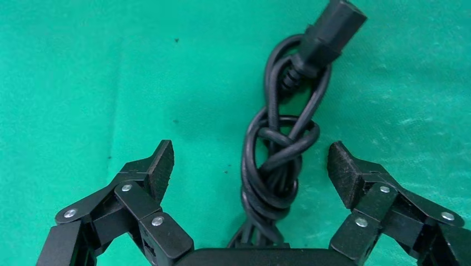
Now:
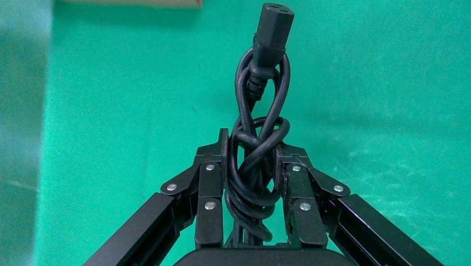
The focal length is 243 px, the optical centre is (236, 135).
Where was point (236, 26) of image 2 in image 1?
out of view
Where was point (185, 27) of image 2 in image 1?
out of view
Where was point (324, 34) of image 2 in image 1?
out of view
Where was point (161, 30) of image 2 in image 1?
out of view
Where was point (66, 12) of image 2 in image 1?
out of view
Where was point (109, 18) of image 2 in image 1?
out of view
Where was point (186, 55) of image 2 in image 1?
out of view
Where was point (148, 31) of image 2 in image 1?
out of view
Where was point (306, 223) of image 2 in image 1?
on the gripper
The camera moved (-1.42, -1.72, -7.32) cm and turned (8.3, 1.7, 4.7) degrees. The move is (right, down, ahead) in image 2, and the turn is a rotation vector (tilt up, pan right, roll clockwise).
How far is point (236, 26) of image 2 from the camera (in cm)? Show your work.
In image 1: out of view, so can't triangulate
Estimated depth: about 26.4 cm
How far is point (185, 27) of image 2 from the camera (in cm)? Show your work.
In image 1: out of view, so can't triangulate
Estimated depth: about 27.5 cm
